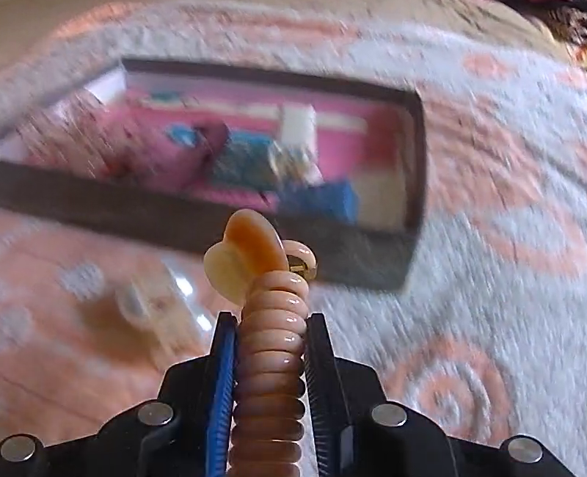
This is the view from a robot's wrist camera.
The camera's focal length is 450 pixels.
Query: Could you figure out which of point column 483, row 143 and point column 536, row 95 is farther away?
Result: point column 536, row 95
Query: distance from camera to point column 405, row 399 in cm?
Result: 18.3 cm
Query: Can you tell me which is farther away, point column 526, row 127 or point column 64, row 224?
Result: point column 526, row 127
